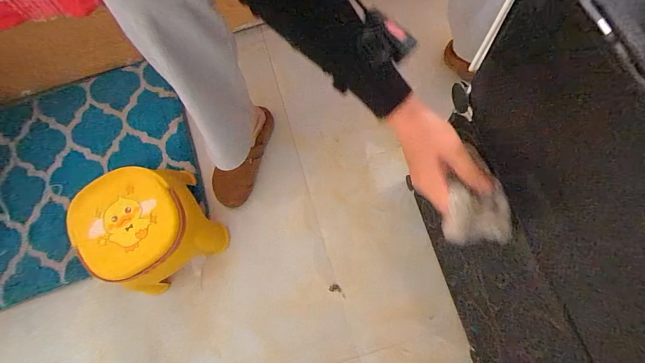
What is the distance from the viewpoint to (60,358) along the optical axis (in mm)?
607

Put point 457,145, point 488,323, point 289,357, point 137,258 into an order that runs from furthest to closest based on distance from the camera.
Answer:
point 289,357, point 137,258, point 488,323, point 457,145

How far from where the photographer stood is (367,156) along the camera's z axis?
783 millimetres

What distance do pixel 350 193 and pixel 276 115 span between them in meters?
0.27

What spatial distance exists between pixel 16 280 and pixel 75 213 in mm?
375

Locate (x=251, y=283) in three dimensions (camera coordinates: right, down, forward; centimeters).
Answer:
(-15.3, 22.0, 70.2)

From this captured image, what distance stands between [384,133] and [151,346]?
0.69m

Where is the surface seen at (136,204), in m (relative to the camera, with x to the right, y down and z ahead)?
(-0.336, 0.042, 0.586)

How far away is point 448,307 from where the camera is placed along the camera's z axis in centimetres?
64.8

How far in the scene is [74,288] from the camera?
0.70 m

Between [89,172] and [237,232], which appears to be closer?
[237,232]

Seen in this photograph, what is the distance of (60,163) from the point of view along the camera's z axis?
79.9cm

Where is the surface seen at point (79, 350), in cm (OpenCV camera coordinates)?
(-46.8, 32.5, 62.6)

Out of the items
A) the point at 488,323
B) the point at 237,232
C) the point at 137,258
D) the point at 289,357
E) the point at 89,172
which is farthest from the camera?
the point at 89,172

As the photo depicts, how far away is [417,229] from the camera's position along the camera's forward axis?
705 mm

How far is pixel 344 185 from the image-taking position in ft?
2.55

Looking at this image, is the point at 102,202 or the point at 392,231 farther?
the point at 392,231

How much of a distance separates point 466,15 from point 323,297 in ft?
2.01

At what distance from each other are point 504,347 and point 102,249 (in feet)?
2.13

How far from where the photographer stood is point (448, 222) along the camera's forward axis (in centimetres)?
35.2

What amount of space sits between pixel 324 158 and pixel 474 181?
484mm

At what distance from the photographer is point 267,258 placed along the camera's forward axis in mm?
721

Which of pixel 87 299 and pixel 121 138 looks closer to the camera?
pixel 87 299
